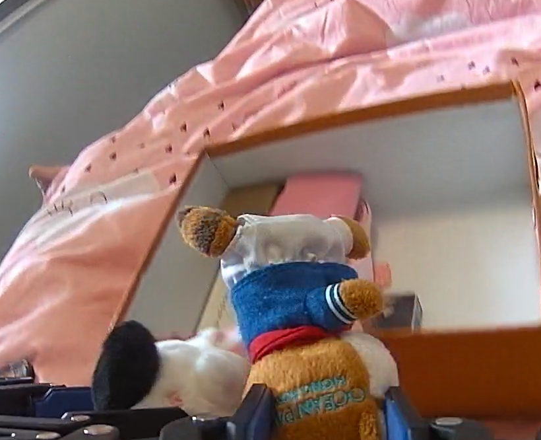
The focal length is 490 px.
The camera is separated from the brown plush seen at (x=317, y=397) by 0.13 m.
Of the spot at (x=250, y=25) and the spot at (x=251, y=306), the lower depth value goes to the spot at (x=251, y=306).
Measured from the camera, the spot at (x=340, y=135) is 0.42 m away.
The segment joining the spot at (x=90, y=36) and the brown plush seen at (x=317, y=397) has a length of 1.75 m.
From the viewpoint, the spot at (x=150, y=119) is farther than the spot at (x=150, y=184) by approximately 0.13 m.
